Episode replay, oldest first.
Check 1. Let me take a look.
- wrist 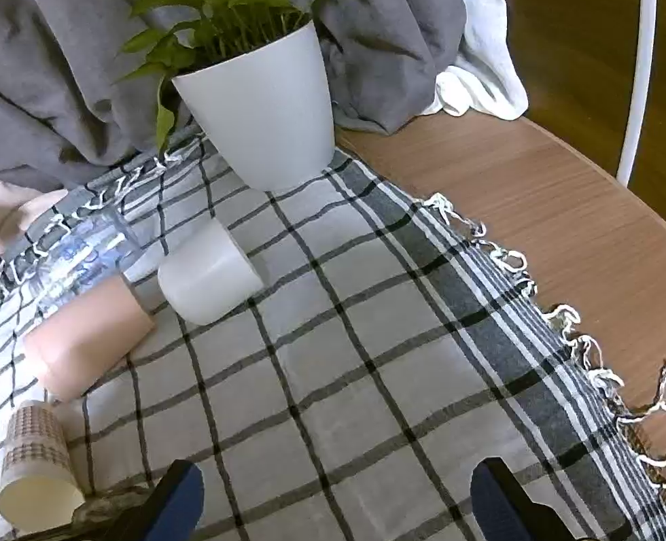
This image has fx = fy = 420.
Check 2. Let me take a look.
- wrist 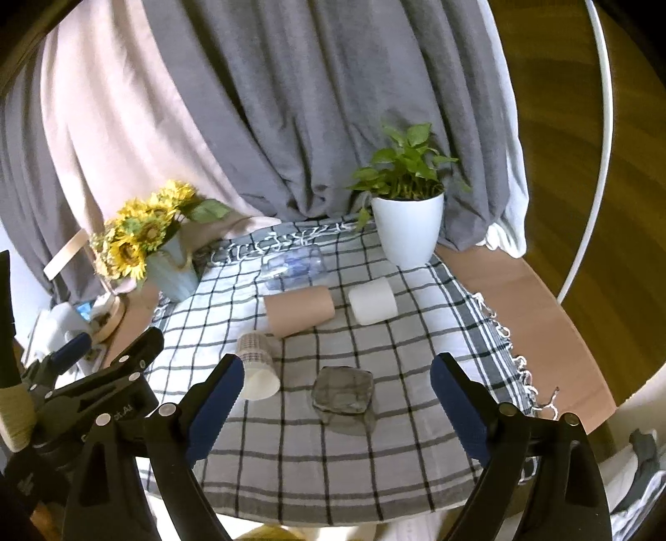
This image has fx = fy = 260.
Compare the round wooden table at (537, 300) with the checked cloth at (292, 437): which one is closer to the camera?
the checked cloth
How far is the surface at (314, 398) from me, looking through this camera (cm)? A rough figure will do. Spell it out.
twenty-five centimetres
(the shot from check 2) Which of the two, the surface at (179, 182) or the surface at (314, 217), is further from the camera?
the surface at (314, 217)
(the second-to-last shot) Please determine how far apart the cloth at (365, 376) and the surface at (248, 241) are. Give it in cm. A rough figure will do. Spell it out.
eighteen centimetres
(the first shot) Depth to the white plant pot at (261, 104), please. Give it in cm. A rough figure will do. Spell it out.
thirty-four centimetres
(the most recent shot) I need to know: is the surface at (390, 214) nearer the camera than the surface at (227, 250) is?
yep
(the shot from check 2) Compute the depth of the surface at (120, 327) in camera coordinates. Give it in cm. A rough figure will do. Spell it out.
fifty-three centimetres
